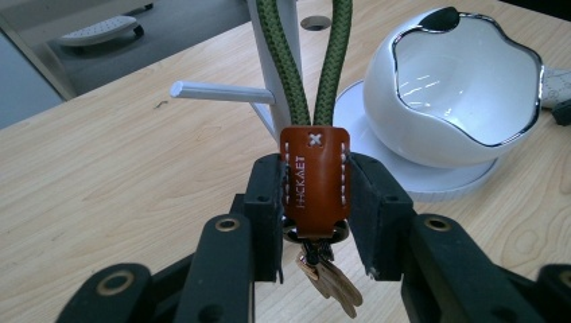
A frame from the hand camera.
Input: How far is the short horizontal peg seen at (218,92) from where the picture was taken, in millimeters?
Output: The camera is 122 mm from the short horizontal peg seen at (218,92).
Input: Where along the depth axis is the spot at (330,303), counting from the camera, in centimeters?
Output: Maybe 21.2 cm.
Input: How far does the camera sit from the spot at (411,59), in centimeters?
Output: The spot at (411,59) sits about 26.7 cm away.
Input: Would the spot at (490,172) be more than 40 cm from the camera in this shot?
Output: Nope.
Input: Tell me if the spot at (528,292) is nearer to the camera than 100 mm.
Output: Yep.
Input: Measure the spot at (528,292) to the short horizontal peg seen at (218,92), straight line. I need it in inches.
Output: My estimate is 4.5 in.
